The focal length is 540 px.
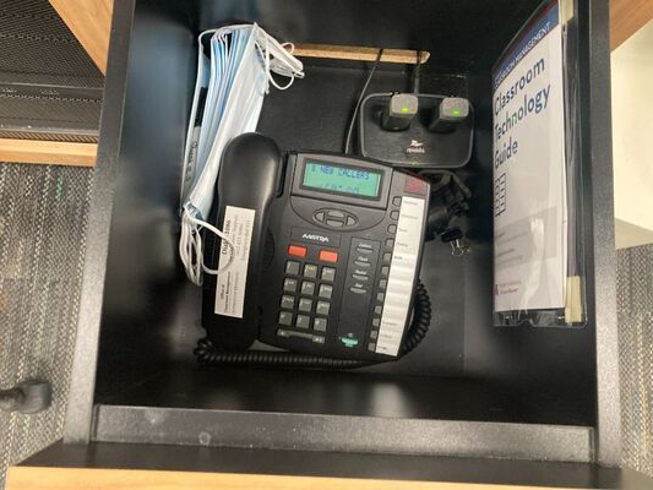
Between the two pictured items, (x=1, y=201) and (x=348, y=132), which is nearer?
(x=348, y=132)

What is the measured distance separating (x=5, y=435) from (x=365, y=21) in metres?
1.01

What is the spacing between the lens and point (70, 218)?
3.63 feet

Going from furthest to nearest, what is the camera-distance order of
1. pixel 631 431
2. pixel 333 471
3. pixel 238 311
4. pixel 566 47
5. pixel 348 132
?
pixel 631 431 → pixel 348 132 → pixel 238 311 → pixel 566 47 → pixel 333 471

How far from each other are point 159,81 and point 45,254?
71cm

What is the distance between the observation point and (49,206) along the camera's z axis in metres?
1.11

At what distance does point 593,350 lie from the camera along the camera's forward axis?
444mm

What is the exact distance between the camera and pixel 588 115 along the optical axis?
0.47 metres

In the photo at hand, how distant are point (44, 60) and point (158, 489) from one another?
22.0 inches

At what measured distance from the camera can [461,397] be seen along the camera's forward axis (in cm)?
59

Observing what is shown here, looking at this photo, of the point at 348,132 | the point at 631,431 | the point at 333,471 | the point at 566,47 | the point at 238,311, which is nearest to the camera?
the point at 333,471

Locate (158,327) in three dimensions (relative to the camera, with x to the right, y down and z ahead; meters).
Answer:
(-0.19, 0.09, 0.60)

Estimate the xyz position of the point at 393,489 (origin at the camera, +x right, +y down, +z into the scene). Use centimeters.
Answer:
(4, 16, 35)

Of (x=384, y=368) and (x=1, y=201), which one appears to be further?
(x=1, y=201)

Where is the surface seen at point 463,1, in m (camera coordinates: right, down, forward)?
(0.15, -0.27, 0.60)

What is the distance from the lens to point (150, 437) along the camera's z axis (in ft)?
1.32

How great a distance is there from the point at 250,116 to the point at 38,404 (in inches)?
28.6

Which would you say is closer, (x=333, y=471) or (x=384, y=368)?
(x=333, y=471)

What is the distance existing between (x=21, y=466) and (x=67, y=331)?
0.80 meters

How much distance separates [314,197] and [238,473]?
1.19ft

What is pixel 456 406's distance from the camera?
1.73 ft

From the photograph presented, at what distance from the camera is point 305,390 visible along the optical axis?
1.83 feet

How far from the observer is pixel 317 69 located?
780mm
